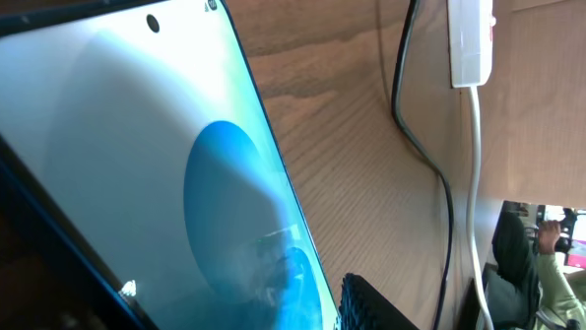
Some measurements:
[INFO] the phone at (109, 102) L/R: left
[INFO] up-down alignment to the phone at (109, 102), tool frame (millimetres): up: 57
